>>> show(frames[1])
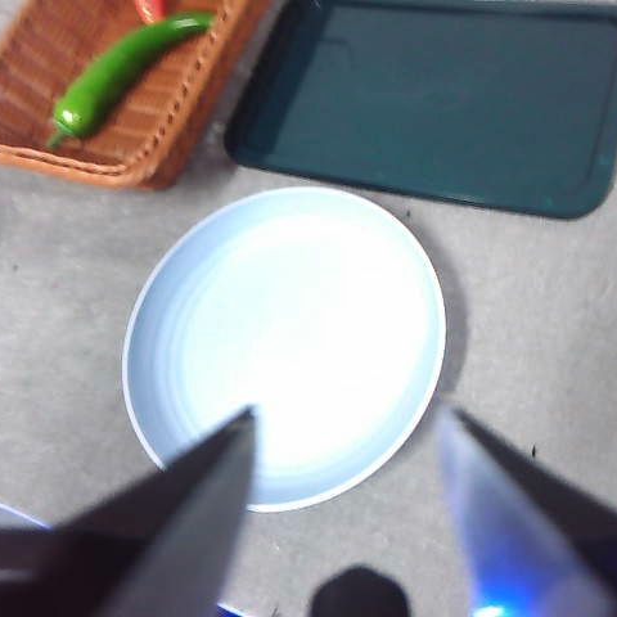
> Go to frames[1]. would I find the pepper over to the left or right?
Left
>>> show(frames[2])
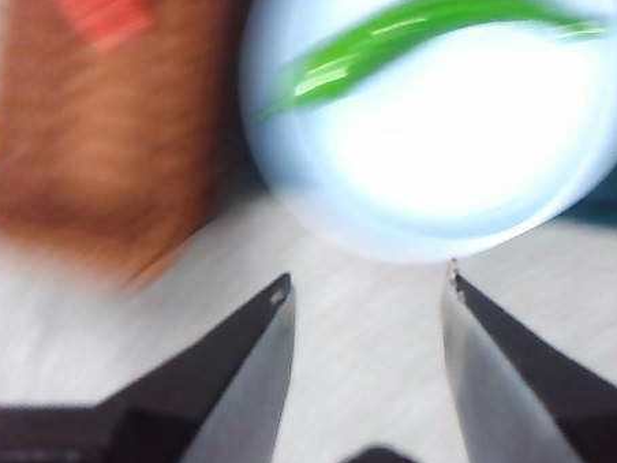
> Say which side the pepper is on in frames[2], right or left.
Right
